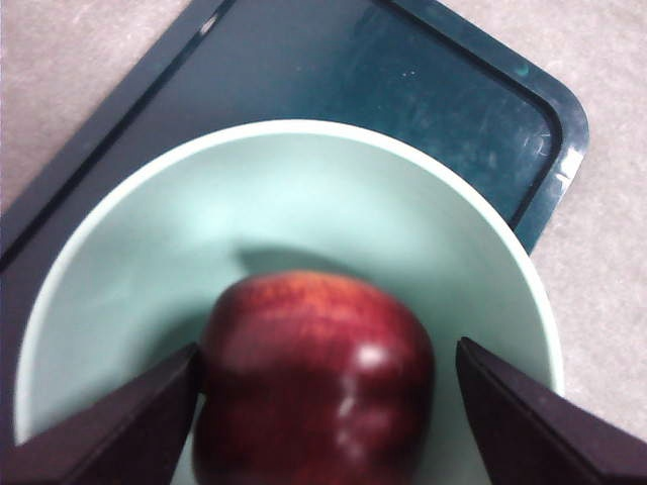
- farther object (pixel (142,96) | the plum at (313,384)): pixel (142,96)
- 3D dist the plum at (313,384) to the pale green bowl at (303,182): 6 centimeters
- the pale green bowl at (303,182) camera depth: 13 centimeters
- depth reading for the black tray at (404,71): 18 centimeters
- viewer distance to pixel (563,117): 18 centimeters
